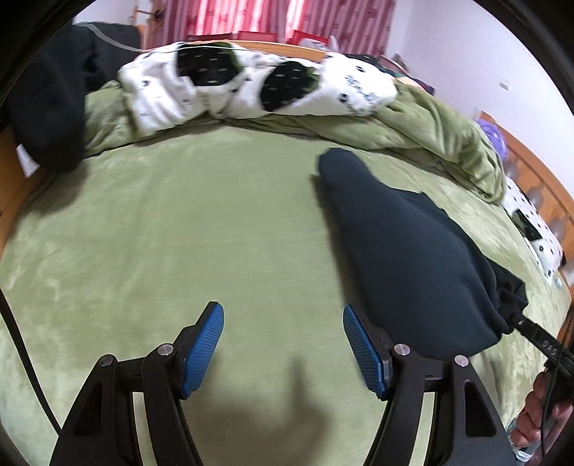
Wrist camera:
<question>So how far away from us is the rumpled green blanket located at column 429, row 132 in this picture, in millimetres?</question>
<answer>455 millimetres</answer>
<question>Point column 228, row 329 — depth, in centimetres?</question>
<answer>18.8 centimetres</answer>
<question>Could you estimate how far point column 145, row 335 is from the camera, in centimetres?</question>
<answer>16.5 centimetres</answer>
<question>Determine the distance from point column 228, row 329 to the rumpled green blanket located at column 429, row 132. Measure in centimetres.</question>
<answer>66.8 centimetres</answer>
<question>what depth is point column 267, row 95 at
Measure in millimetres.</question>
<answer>415 millimetres</answer>
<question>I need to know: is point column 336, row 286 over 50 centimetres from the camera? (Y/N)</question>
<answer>N</answer>
